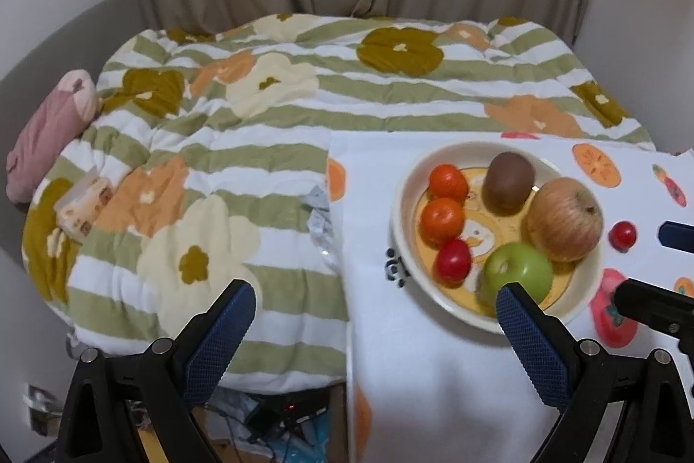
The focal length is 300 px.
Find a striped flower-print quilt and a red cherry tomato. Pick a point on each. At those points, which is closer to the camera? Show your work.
Striped flower-print quilt: pixel (282, 105), depth ≈ 67.7 cm
Red cherry tomato: pixel (454, 259), depth ≈ 21.0 cm
Comparison: 21.0 < 67.7
Closer: red cherry tomato
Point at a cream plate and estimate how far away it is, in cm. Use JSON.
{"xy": [406, 203], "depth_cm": 24.9}
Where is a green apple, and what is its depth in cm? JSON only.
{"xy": [518, 273], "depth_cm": 18.0}
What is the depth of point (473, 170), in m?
0.298
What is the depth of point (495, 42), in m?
1.004
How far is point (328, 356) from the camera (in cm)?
46.4
